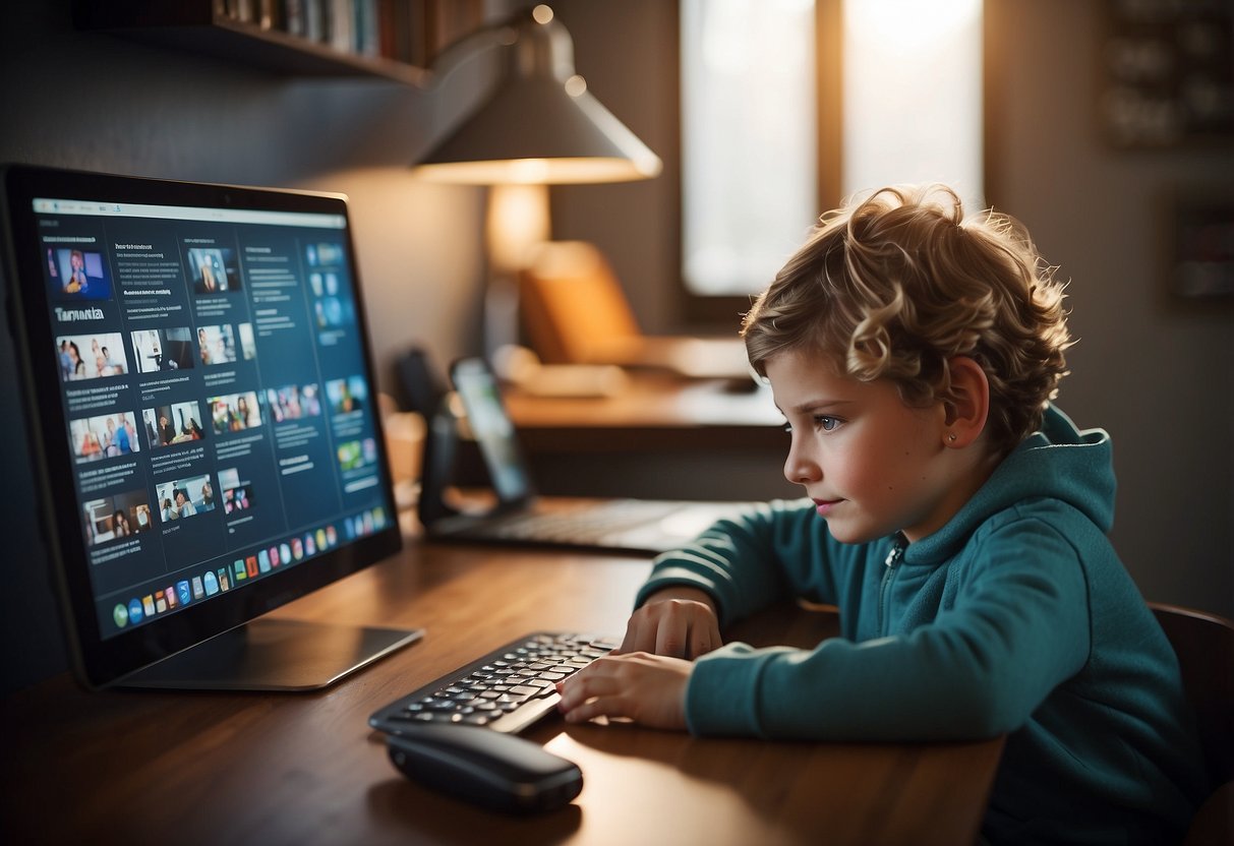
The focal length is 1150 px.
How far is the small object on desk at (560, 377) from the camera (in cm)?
300.2
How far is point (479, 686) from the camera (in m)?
0.958
